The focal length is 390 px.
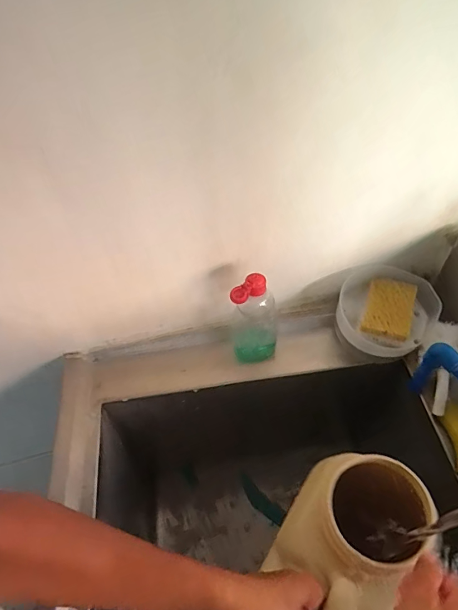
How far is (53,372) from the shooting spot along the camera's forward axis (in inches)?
24.87

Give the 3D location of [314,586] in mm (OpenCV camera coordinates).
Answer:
(81, 266, 357)

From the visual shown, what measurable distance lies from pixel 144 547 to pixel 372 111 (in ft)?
1.60

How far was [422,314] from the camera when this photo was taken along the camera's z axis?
612 mm

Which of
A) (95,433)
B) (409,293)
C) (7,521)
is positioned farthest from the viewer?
(409,293)

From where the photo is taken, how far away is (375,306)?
594 mm

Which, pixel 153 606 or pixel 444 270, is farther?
pixel 444 270

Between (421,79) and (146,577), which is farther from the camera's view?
(421,79)

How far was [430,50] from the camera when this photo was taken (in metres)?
0.39

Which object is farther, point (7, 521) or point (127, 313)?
point (127, 313)

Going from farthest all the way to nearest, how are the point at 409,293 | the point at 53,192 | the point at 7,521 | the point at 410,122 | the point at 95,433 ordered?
the point at 409,293 > the point at 95,433 > the point at 410,122 > the point at 53,192 > the point at 7,521

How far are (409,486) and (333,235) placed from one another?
1.105 ft

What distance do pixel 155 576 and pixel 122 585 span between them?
2.6cm

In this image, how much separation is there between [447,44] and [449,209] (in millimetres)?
226

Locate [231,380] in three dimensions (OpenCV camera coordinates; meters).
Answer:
(0.005, 0.115, 0.593)

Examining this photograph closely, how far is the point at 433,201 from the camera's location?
534 millimetres

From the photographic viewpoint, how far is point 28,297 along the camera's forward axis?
0.51 meters

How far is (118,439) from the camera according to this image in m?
0.64

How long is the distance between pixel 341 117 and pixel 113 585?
0.50m

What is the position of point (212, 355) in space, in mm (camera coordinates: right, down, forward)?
(-25, 79, 615)

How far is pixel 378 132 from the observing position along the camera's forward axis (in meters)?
0.45

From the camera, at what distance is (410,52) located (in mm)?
389

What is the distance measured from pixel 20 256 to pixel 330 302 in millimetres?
446
